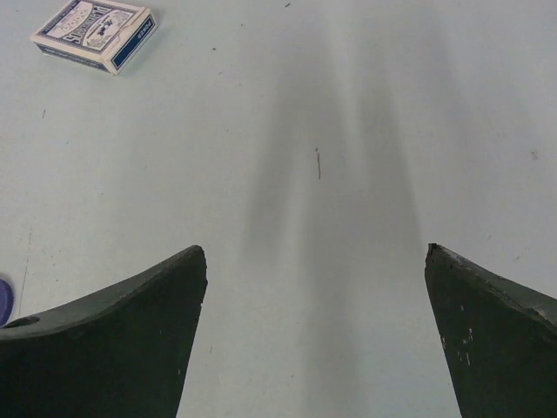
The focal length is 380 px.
Distance from camera: which is greater, the blue deck seen at x=96, y=33 or the surface at x=251, y=129? Answer: blue deck seen at x=96, y=33
From the camera's point of view, which is nearer: the surface at x=36, y=282 or the surface at x=415, y=283? Answer: surface at x=415, y=283
What's the distance between the surface at x=241, y=131 and the blue deck seen at x=96, y=33? (in cm) Answer: 17.3
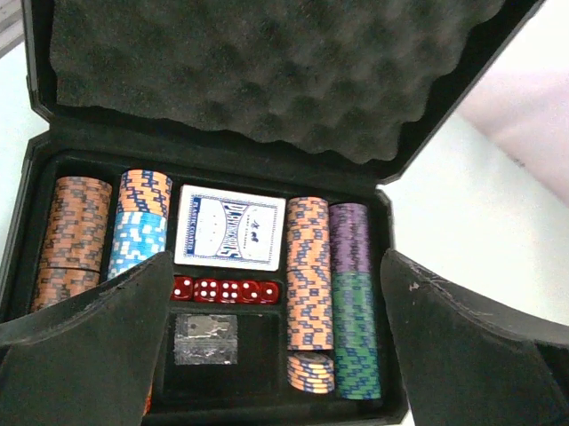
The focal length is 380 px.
Distance from camera: which is greater, the blue card deck seen at x=230, y=226 or the surface at x=494, y=249? Answer: surface at x=494, y=249
What's the distance between the surface at x=388, y=335 and the surface at x=114, y=177? (in cm) Answer: 28.0
